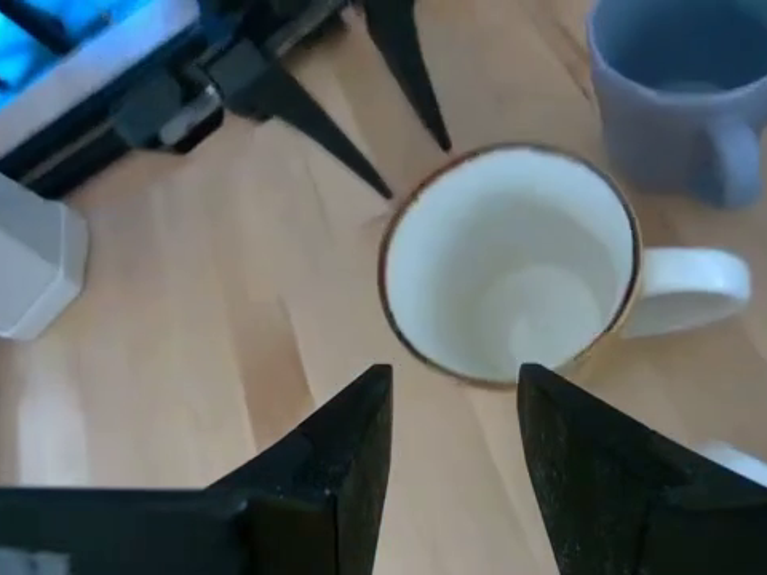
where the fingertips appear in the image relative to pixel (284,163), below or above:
below
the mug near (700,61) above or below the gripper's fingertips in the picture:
above
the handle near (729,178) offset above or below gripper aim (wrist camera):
up by 27 millimeters
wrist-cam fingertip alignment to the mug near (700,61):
right by 139 millimeters, up by 77 millimeters
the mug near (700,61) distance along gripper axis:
188 millimeters
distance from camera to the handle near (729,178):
218 millimeters
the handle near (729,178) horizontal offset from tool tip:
right by 127 millimeters
